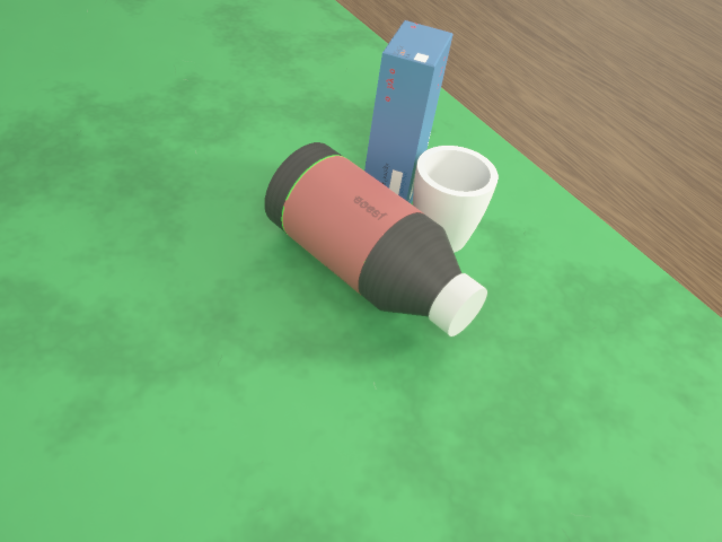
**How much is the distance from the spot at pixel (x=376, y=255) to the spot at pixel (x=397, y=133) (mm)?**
81 millimetres

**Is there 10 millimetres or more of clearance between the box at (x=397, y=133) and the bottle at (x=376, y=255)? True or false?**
False

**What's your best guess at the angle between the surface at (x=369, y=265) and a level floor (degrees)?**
66 deg

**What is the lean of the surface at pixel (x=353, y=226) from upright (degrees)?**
48 deg

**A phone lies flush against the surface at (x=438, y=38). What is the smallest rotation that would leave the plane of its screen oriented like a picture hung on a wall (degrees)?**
90 deg

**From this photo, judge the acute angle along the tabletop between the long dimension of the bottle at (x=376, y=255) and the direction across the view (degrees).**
45 deg

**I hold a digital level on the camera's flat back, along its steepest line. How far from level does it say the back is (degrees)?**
45 deg

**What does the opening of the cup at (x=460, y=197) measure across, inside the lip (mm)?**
38 millimetres

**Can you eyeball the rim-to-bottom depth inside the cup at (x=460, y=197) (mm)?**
46 millimetres

